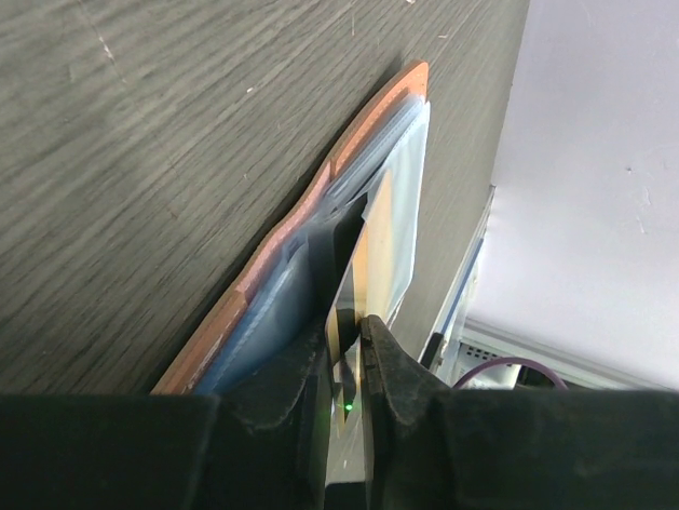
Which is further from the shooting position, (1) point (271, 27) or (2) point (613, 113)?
(2) point (613, 113)

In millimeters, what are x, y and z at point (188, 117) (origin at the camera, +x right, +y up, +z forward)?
(-24, 22, 74)

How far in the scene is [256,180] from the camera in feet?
0.32

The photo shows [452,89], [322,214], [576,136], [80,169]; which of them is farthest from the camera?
[576,136]

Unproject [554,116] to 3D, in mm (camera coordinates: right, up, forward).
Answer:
(214, 138, 458)

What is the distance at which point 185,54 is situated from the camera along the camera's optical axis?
69mm

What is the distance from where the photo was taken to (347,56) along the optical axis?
115 millimetres

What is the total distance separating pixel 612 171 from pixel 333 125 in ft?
1.50

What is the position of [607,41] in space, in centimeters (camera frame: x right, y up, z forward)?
(22.8, 18.1, 38.9)

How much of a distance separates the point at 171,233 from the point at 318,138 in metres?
0.05

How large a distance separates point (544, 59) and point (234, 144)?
1.399ft

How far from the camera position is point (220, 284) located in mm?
97

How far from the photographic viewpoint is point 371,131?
133 millimetres

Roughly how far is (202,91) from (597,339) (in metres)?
0.72

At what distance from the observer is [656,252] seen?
0.52 meters

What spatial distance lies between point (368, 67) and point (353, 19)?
18mm

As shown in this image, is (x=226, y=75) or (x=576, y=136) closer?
(x=226, y=75)

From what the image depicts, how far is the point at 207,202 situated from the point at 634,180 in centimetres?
51.2

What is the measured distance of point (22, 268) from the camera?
5.7cm

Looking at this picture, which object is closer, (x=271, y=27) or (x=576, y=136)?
(x=271, y=27)

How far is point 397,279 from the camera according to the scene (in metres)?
0.19

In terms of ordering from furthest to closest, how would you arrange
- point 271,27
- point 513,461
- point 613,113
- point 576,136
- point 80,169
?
1. point 576,136
2. point 613,113
3. point 271,27
4. point 80,169
5. point 513,461

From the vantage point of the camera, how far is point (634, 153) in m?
0.45
